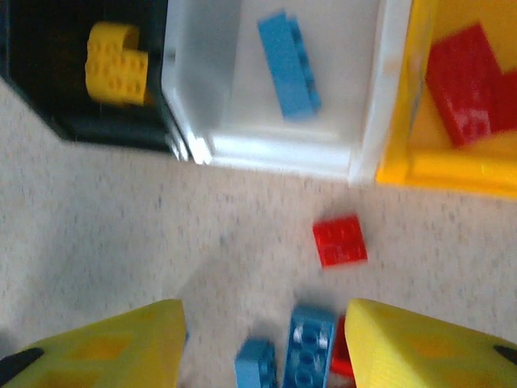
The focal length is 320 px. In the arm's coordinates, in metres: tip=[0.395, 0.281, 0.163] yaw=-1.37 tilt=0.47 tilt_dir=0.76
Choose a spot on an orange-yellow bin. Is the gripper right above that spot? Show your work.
Orange-yellow bin: at (403, 161)
Spot straight below the gripper: (312, 234)
Gap right in the picture ≈ 0.053 m
Gap up in the picture ≈ 0.047 m
Picture right, in the arm's axes = (cos(yaw), sin(yaw)) = (cos(-1.37), sin(-1.37)) = (0.199, -0.980)
Picture up, in the arm's axes = (-sin(yaw), cos(yaw)) = (0.980, 0.199)
Move = gap right × picture right + gap up × picture up = 0.053 × (0.199, -0.980) + 0.047 × (0.980, 0.199) = (0.057, -0.043) m
Target = tip + move = (0.395, 0.281) + (0.057, -0.043) = (0.452, 0.238) m
Length of the move = √(0.057² + (-0.043)²) = 0.071 m
Lined up (within 0.02 m)? 0.071 ≥ 0.02, so no
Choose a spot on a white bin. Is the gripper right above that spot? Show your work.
White bin: at (203, 97)
Spot straight below the gripper: (312, 234)
Gap right in the picture ≈ -0.064 m
Gap up in the picture ≈ 0.091 m
Picture right, in the arm's axes = (cos(yaw), sin(yaw)) = (cos(-1.37), sin(-1.37)) = (0.199, -0.980)
Picture up, in the arm's axes = (-sin(yaw), cos(yaw)) = (0.980, 0.199)
Move = gap right × picture right + gap up × picture up = -0.064 × (0.199, -0.980) + 0.091 × (0.980, 0.199) = (0.076, 0.081) m
Target = tip + move = (0.395, 0.281) + (0.076, 0.081) = (0.471, 0.362) m
Length of the move = √(0.076² + 0.081²) = 0.111 m
Lined up (within 0.02 m)? 0.111 ≥ 0.02, so no
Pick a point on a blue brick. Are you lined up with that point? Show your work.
Blue brick: at (288, 65)
Spot straight below the gripper: (312, 234)
Gap right in the picture ≈ -0.012 m
Gap up in the picture ≈ 0.110 m
Picture right, in the arm's axes = (cos(yaw), sin(yaw)) = (cos(-1.37), sin(-1.37)) = (0.199, -0.980)
Picture up, in the arm's axes = (-sin(yaw), cos(yaw)) = (0.980, 0.199)
Move = gap right × picture right + gap up × picture up = -0.012 × (0.199, -0.980) + 0.110 × (0.980, 0.199) = (0.105, 0.034) m
Target = tip + move = (0.395, 0.281) + (0.105, 0.034) = (0.500, 0.315) m
Length of the move = √(0.105² + 0.034²) = 0.110 m
Lined up (within 0.02 m)? 0.110 ≥ 0.02, so no
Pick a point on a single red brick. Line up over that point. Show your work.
Single red brick: at (340, 241)
Spot straight below the gripper: (312, 234)
Gap right in the picture ≈ 0.019 m
Gap up in the picture ≈ -0.004 m
Picture right, in the arm's axes = (cos(yaw), sin(yaw)) = (cos(-1.37), sin(-1.37)) = (0.199, -0.980)
Picture up, in the arm's axes = (-sin(yaw), cos(yaw)) = (0.980, 0.199)
Move = gap right × picture right + gap up × picture up = 0.019 × (0.199, -0.980) + (-0.004) × (0.980, 0.199) = (0.000, -0.019) m
Target = tip + move = (0.395, 0.281) + (0.000, -0.019) = (0.395, 0.262) m
Length of the move = √(0.000² + (-0.019)²) = 0.019 m
Already lined up (within 0.02 m)? 0.019 < 0.02, so yes
